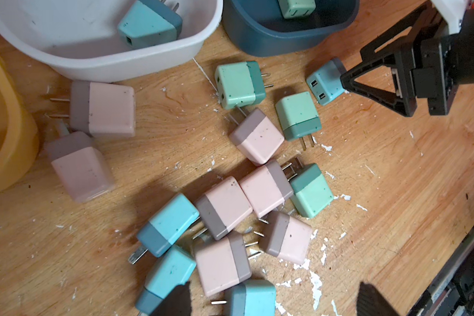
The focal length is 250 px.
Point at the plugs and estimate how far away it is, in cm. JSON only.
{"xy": [223, 207], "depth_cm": 23.5}
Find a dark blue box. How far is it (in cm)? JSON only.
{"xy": [297, 42], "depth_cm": 27.3}
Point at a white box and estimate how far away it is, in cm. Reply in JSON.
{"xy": [127, 66], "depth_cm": 19.9}
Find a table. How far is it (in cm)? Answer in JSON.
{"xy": [412, 177], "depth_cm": 37.5}
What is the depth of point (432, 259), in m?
0.37
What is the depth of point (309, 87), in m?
0.32
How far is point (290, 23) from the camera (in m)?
0.32
